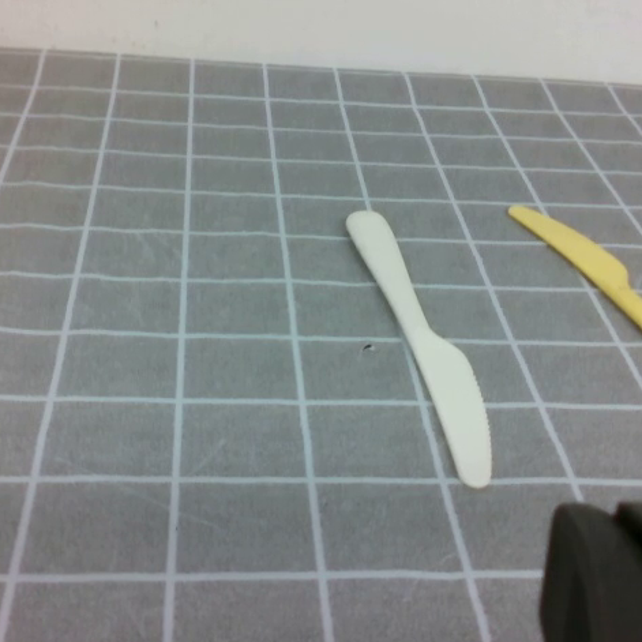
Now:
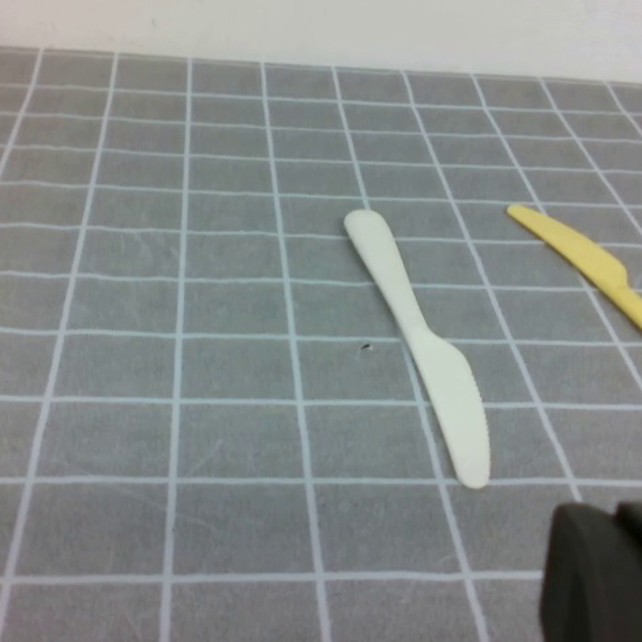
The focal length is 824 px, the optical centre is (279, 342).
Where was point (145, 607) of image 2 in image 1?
[148, 605]
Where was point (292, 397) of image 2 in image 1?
[294, 397]
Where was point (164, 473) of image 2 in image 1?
[167, 472]
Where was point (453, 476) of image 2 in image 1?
[454, 475]
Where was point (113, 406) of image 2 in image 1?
[116, 406]
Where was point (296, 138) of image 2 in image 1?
[298, 139]
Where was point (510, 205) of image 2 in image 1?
[511, 205]
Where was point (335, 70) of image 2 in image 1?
[337, 71]
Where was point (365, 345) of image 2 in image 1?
[367, 345]
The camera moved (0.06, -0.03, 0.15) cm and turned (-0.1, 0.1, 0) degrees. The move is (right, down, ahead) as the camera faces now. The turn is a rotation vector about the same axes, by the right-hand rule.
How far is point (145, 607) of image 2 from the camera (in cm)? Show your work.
Match in image 1: (148, 605)
Lens distortion: small
Without the rotation = (148, 605) rotated by (0.1, -0.1, 0) degrees = (147, 603)
Shift in y = 603 - 607 = -4 px, too small to triangulate
Depth ≈ 26.2 cm
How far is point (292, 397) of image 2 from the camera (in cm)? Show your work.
Match in image 1: (294, 397)
Lens distortion: small
Without the rotation = (294, 397) rotated by (0.1, -0.1, 0) degrees = (293, 396)
Shift in x = 293 - 292 = 1 px, too small to triangulate
Depth ≈ 33.5 cm
